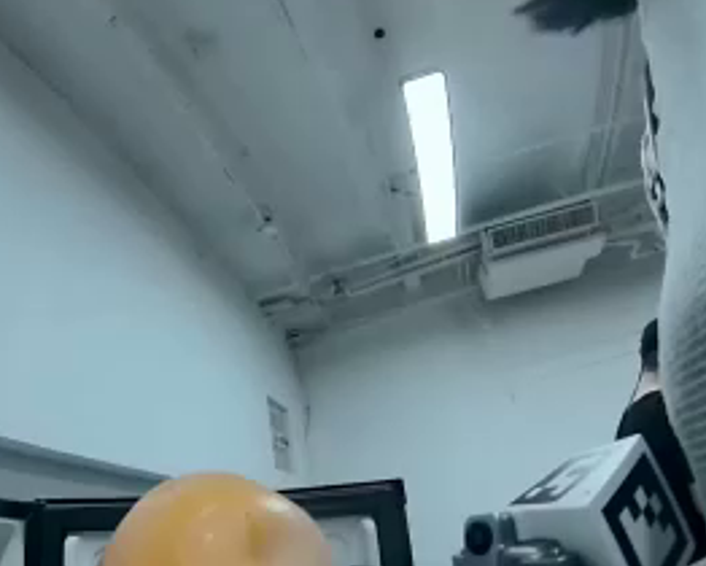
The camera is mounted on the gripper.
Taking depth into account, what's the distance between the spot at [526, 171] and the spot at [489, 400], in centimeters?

About 183.3 centimeters

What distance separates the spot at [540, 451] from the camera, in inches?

About 123.0 inches

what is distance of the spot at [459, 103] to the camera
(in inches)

About 110.5 inches

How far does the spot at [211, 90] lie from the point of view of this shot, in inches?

About 89.3 inches

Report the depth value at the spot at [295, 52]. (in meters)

About 2.283 meters

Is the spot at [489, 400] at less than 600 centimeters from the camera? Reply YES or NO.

YES

